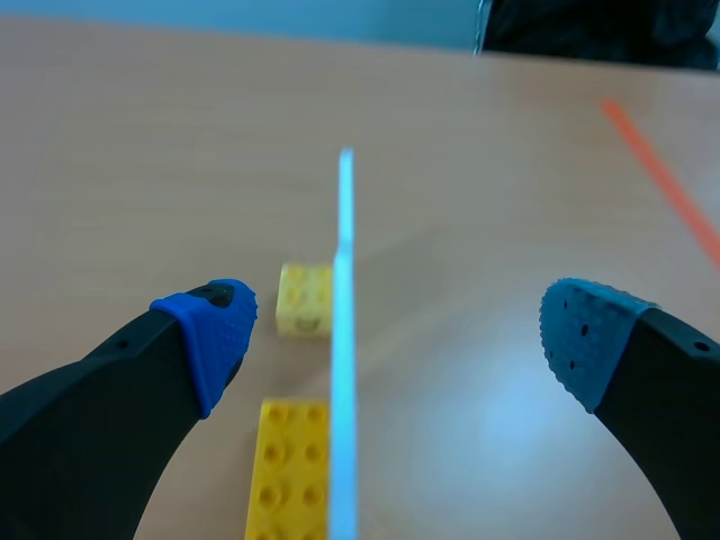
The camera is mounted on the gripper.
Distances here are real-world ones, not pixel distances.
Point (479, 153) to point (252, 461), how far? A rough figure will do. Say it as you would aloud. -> Two hundred eighty-two millimetres
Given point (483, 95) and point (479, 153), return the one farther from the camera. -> Point (483, 95)
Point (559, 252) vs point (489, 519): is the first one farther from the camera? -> Yes
